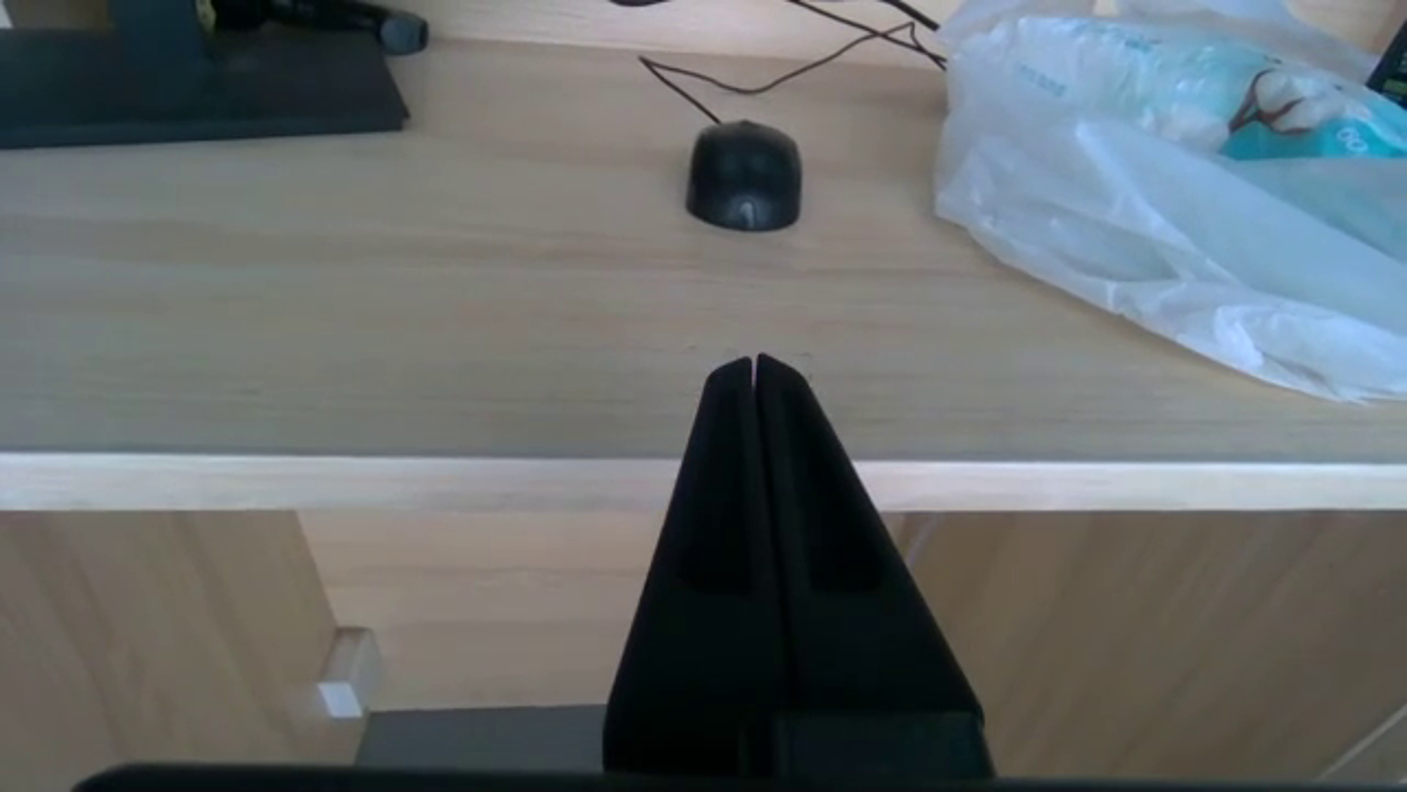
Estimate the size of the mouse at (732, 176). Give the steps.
Real span: about 5.0 cm
Edge pixels: (691, 176), (801, 176)
Apparent span = 801 - 691 = 110 px
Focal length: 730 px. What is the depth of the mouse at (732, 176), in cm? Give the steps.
Distance = focal length * real span / apparent span = 730 * 5.0 / 110 = 33.2 cm
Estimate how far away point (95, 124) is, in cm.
33.3
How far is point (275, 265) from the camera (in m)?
0.256
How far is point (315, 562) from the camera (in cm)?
83.5
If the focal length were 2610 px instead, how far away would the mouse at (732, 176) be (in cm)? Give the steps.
Distance = focal length * real span / apparent span = 2610 * 5.0 / 110 = 118.6 cm
